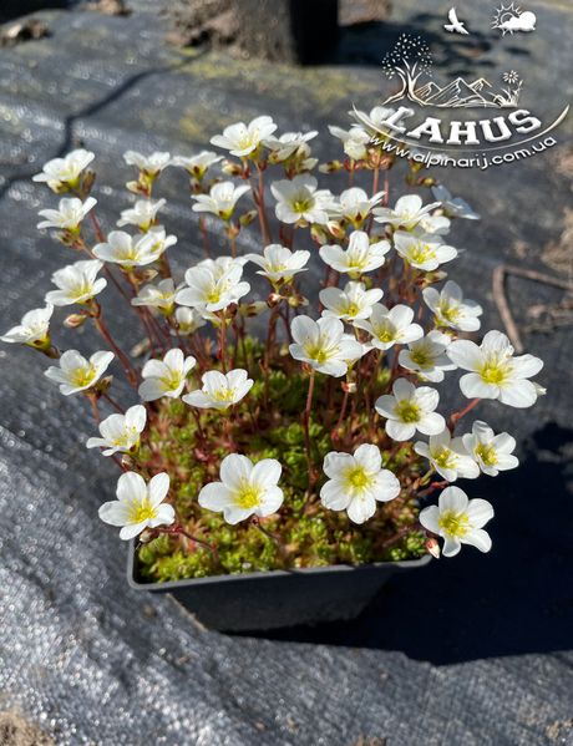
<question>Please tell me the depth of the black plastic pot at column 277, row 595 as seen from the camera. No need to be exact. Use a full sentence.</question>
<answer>In camera coordinates, the black plastic pot at column 277, row 595 has a depth of 28 cm.</answer>
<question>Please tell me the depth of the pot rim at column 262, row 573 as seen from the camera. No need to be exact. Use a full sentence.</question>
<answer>In camera coordinates, the pot rim at column 262, row 573 has a depth of 26 cm.</answer>
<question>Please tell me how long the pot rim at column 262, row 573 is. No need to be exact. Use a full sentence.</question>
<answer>At its longest, the pot rim at column 262, row 573 measures roughly 9 cm.</answer>
